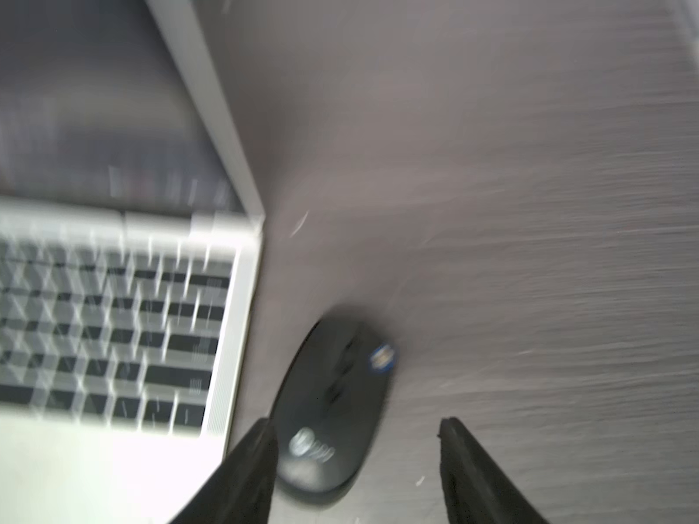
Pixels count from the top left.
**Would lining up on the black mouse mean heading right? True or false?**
False

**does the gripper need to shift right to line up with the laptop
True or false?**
False

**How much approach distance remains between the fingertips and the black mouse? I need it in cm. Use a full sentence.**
Along the gripper's pointing direction, the black mouse lies ahead of the fingertips by 4.9 cm.

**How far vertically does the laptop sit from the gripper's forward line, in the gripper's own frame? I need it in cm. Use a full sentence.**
The gripper-frame vertical offset from the gripper line to the laptop comes out to 3.0 cm up.

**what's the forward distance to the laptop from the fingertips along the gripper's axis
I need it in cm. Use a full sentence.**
Counting only the direction the gripper points, the laptop is ahead of the jaw tips by 13.3 cm.

